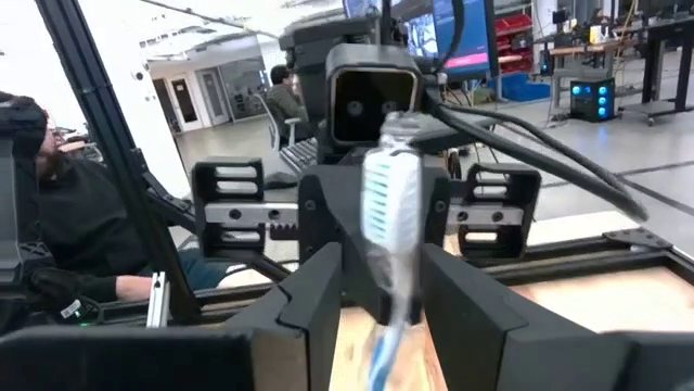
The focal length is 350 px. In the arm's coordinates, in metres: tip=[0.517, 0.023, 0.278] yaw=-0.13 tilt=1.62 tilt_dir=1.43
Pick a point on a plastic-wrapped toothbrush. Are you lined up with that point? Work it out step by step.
Plastic-wrapped toothbrush: pixel (392, 183)
Spot straight below the gripper: (389, 302)
Offset right in the image ≈ 0.008 m
Offset up in the image ≈ 0.013 m
Image right, in the arm's axes = (cos(yaw), sin(yaw)) = (cos(-0.13), sin(-0.13)) = (0.992, -0.130)
Image up, in the arm's axes = (-sin(yaw), cos(yaw)) = (0.130, 0.992)
Move = offset right × image right + offset up × image up = 0.008 × (0.992, -0.130) + 0.013 × (0.130, 0.992) = (0.010, 0.012) m
New position = tip + move = (0.517, 0.023) + (0.010, 0.012) = (0.527, 0.035) m
Distance to move = √(0.010² + 0.012²) = 0.016 m
Lined up (within 0.02 m)? 0.016 < 0.02, so yes
